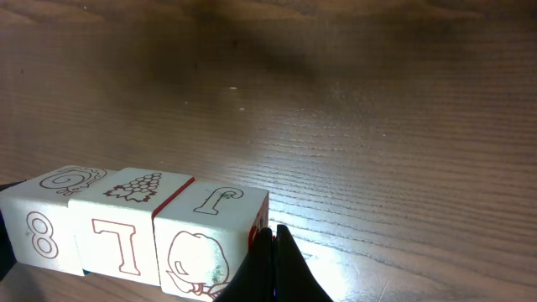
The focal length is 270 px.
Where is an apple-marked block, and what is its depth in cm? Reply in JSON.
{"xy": [210, 222], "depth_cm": 8.0}
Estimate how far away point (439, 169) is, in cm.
18.3
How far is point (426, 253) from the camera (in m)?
0.191
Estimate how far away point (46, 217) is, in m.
0.091
